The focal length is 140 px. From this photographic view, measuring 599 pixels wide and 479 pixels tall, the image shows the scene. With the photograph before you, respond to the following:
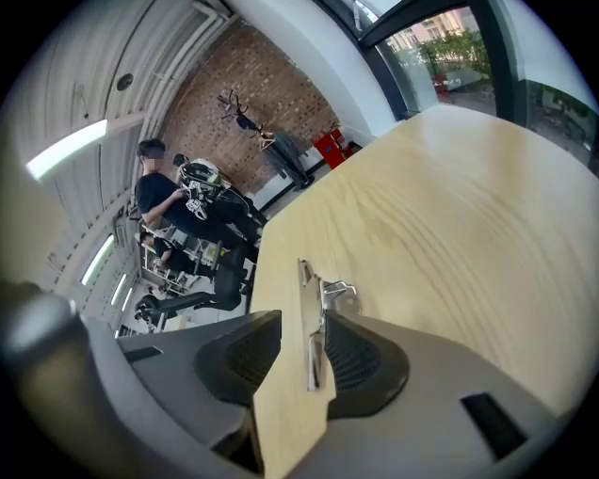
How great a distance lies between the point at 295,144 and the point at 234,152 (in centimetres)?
105.1

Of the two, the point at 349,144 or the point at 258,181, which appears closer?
the point at 349,144

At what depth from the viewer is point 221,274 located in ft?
4.22

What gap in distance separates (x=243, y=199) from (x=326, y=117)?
1721 mm

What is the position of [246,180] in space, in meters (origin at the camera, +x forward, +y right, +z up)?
(2.432, -0.978, 1.092)

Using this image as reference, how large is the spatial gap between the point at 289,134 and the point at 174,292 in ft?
17.23

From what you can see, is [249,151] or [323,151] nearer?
[323,151]

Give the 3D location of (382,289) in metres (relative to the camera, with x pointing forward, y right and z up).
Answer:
(0.136, 0.090, -0.054)

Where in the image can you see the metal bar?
(338,293)

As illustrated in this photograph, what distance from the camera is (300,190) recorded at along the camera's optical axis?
7.436 feet

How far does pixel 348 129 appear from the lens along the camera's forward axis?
1661 mm

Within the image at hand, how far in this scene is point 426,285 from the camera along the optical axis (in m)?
0.11

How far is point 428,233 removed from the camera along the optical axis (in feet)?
0.42

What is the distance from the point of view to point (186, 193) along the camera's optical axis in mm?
1004

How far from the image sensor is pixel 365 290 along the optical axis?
0.15m

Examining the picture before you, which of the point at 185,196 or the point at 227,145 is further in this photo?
the point at 227,145

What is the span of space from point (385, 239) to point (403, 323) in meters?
0.10

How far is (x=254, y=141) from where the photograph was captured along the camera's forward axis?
1954mm

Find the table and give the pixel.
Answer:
[451, 186]
